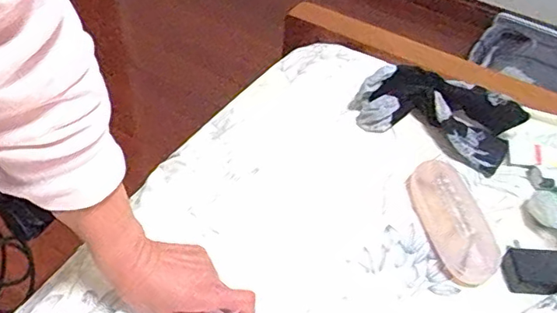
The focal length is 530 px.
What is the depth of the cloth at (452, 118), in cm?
70.8
